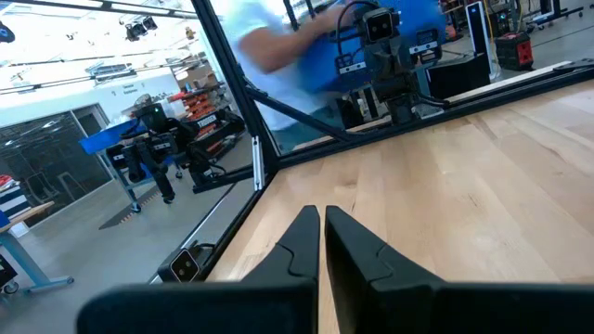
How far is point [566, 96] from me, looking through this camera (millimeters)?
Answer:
554 mm
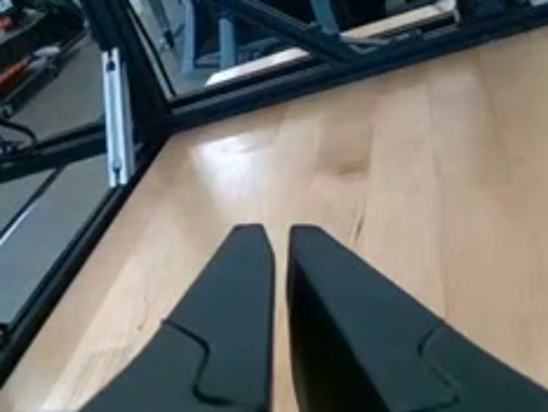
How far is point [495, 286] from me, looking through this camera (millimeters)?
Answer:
401 mm
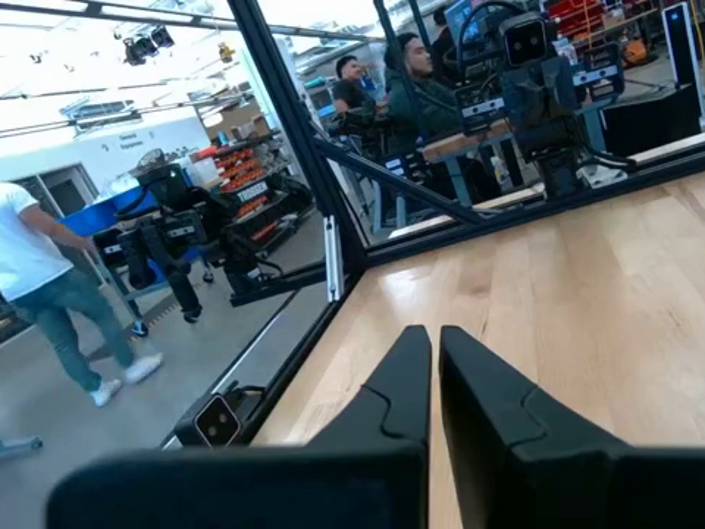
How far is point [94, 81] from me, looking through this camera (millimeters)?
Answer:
5225 mm
